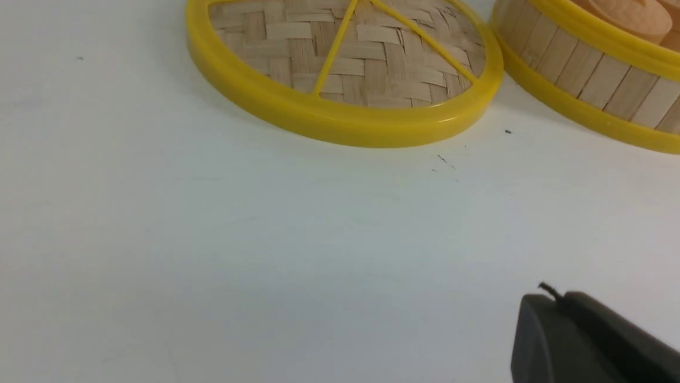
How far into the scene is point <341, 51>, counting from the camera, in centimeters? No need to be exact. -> around 33 centimeters
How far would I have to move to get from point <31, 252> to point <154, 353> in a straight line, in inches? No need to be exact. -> around 3 inches
